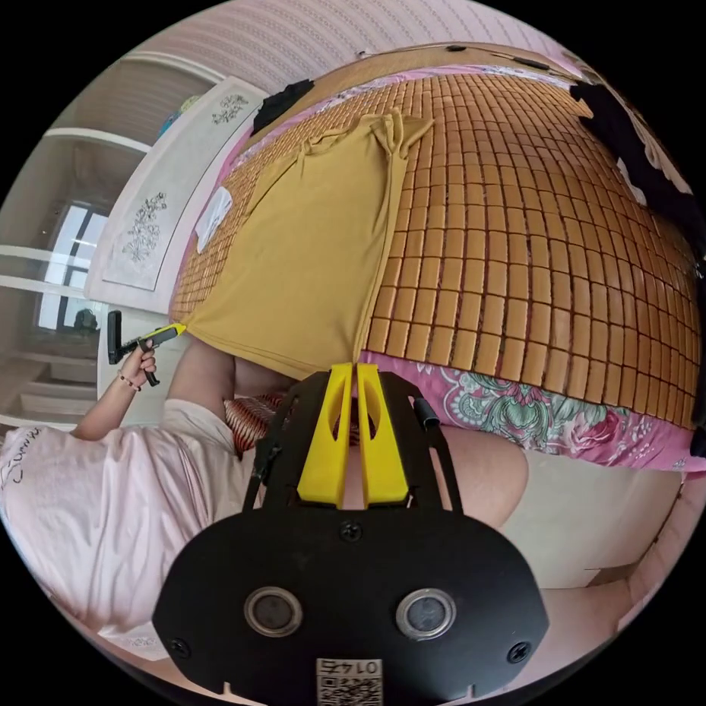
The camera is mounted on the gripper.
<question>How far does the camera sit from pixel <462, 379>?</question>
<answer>17.4 centimeters</answer>
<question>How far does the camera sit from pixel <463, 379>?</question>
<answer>17.4 centimeters</answer>
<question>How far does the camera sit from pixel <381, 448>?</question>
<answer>6.9 centimeters</answer>
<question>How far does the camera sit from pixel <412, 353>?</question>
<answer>19.8 centimeters</answer>
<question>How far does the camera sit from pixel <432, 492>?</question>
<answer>5.4 centimeters</answer>
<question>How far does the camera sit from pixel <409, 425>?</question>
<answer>7.7 centimeters</answer>
